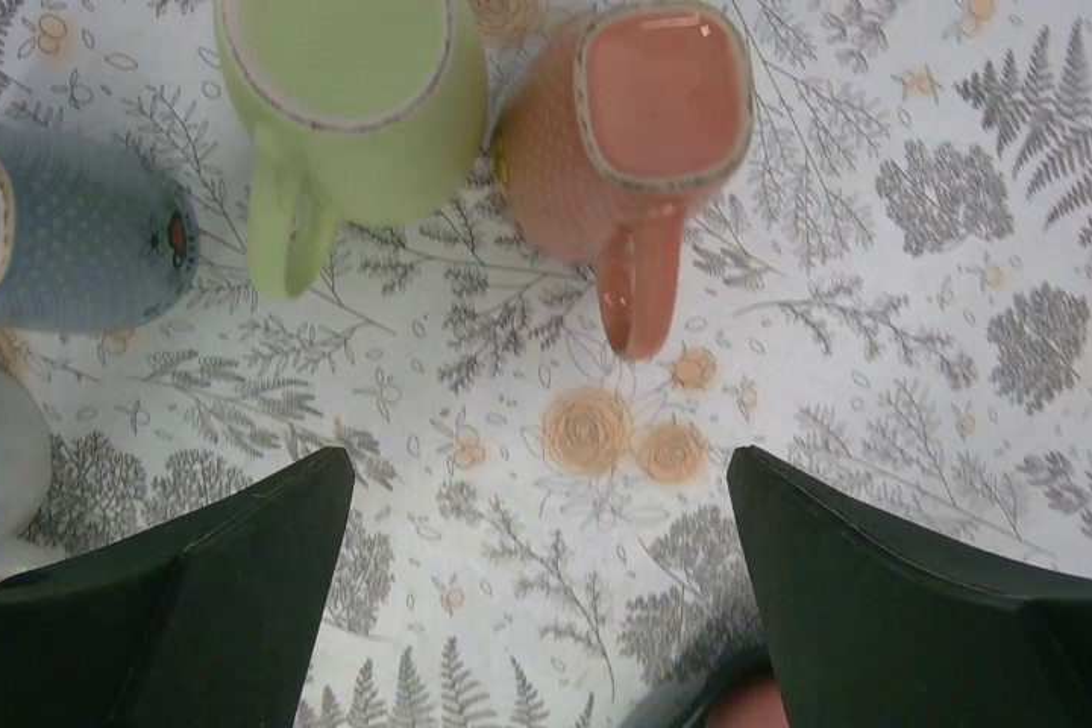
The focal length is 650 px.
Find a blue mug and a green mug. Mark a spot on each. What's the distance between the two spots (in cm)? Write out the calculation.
Blue mug: pixel (37, 228), depth ≈ 17.0 cm
Green mug: pixel (348, 91), depth ≈ 16.0 cm
Offset across the image ≈ 9.1 cm
Depth offset = 17.0 - 16.0 = 1.0 cm
Distance = sqrt(offset across the image^2 + depth offset^2) = sqrt(9.1^2 + 1.0^2) = 9.2 cm
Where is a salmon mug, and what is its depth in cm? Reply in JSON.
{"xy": [643, 129], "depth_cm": 17.2}
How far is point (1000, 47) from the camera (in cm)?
29.6
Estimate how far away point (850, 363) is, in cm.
30.3
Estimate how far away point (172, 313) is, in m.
0.254
